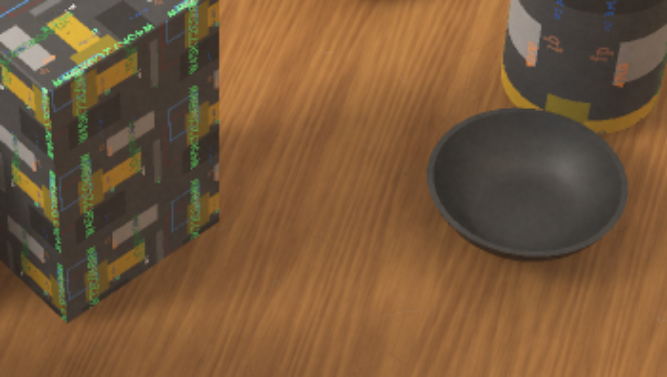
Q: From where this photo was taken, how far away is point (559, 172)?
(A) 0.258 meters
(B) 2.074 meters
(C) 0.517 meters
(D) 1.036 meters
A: D
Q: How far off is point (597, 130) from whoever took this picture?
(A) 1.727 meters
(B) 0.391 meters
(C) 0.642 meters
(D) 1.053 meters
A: D
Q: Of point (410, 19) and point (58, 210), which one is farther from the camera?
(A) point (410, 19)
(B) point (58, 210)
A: A
